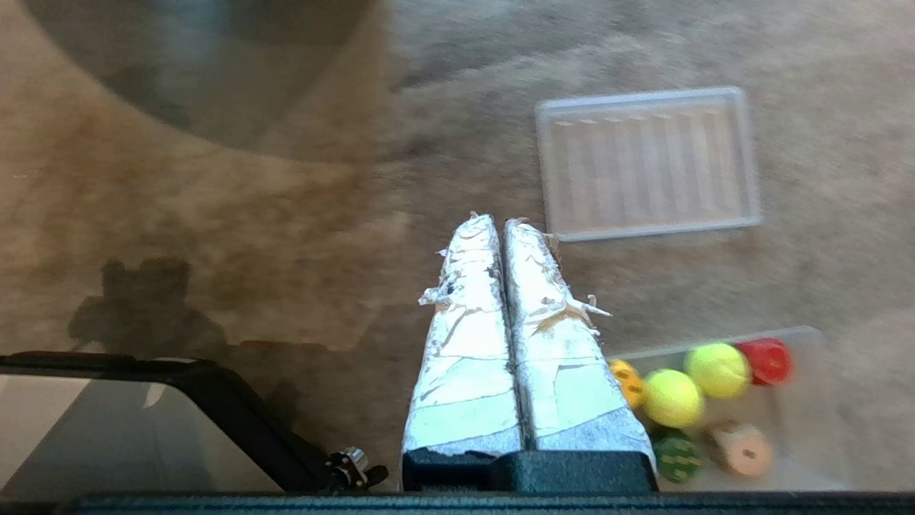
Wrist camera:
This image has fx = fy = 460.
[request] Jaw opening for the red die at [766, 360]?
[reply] 5.2 centimetres
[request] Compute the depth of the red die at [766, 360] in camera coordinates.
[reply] 53.6 centimetres
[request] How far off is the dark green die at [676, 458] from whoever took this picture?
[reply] 52.3 centimetres
